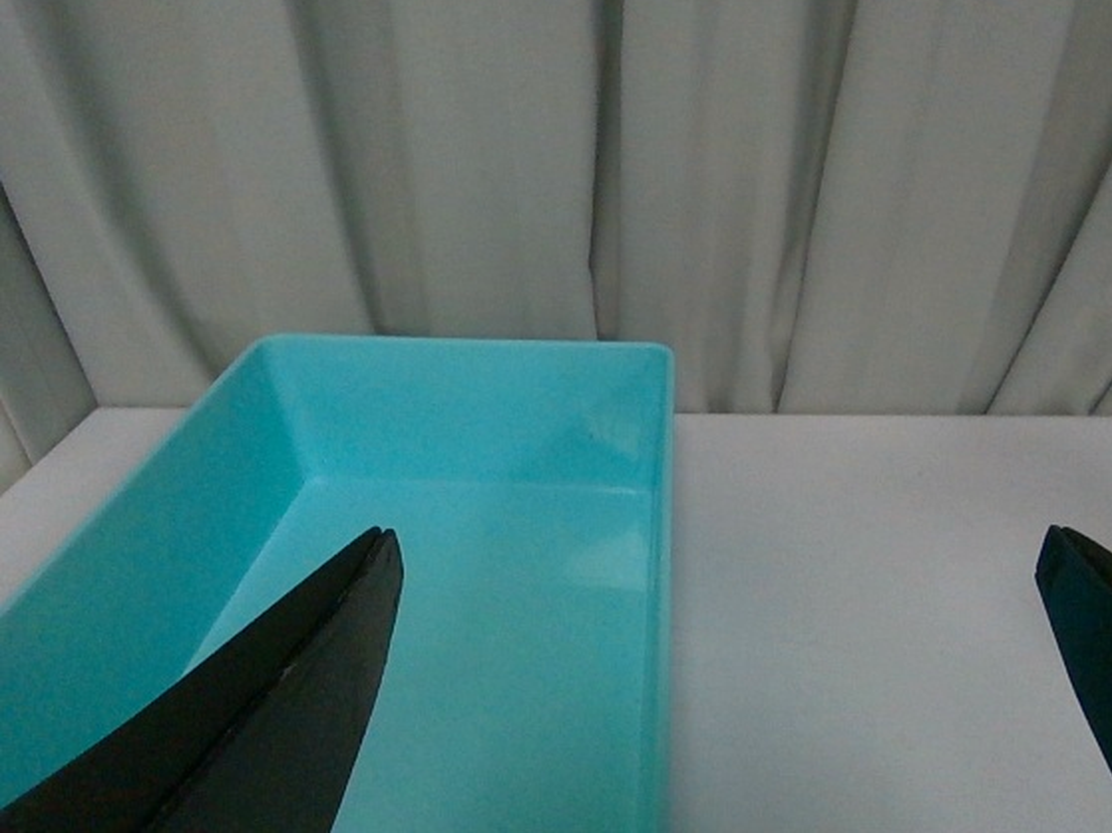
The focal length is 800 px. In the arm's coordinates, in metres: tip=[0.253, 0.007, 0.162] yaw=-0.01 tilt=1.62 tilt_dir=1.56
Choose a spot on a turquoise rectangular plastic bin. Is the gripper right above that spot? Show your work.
Turquoise rectangular plastic bin: at (458, 476)
Spot straight below the gripper: below the image
Error right in the image ≈ -0.112 m
Error up in the image ≈ 0.328 m
Image right, in the arm's axes = (cos(yaw), sin(yaw)) = (cos(-0.01), sin(-0.01)) = (1.000, -0.010)
Image up, in the arm's axes = (-sin(yaw), cos(yaw)) = (0.010, 1.000)
Move = error right × image right + error up × image up = -0.112 × (1.000, -0.010) + 0.328 × (0.010, 1.000) = (-0.109, 0.329) m
Goal = tip + move = (0.253, 0.007) + (-0.109, 0.329) = (0.144, 0.336) m
Length of the move = √((-0.109)² + 0.329²) = 0.347 m
Lined up (within 0.02 m)? 0.347 ≥ 0.02, so no
